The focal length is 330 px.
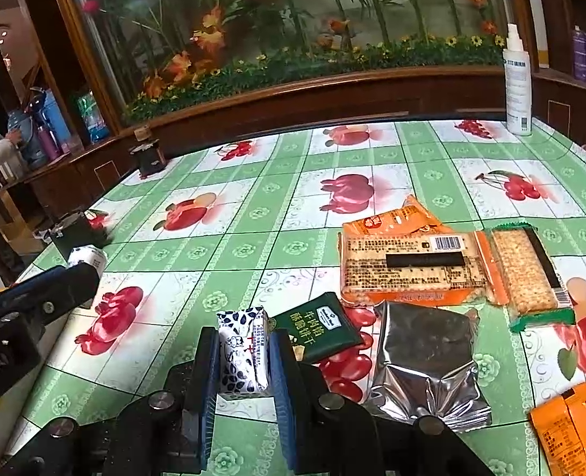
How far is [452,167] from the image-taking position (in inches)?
14.49

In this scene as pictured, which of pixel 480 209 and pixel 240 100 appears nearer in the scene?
pixel 480 209

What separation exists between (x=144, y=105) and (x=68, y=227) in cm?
115.1

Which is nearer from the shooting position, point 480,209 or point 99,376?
point 99,376

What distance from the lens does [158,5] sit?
39.55 inches

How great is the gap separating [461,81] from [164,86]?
1.17m

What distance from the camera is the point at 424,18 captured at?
3.189 ft

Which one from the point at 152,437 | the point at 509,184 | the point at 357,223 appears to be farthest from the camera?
the point at 509,184

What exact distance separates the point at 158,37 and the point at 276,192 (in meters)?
1.15

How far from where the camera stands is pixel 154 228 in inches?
15.63

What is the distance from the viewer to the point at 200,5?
100.0 centimetres

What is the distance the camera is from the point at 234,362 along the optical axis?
114 millimetres

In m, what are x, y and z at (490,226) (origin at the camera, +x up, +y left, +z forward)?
(0.012, -0.186, 0.269)

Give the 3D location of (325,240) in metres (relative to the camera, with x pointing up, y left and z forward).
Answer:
(-0.002, -0.030, 0.304)

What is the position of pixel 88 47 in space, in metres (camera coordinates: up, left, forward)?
(0.871, 0.859, 1.072)

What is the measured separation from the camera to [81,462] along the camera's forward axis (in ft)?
0.17

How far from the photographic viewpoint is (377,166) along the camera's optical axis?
408 mm

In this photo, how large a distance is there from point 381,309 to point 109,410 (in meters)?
0.20

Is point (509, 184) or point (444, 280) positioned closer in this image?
point (444, 280)

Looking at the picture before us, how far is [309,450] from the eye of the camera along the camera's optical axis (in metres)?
0.07

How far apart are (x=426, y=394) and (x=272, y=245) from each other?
8.07 inches

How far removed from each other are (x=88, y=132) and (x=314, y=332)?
1.61m

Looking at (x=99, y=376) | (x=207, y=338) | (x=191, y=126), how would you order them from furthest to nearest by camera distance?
(x=191, y=126)
(x=99, y=376)
(x=207, y=338)
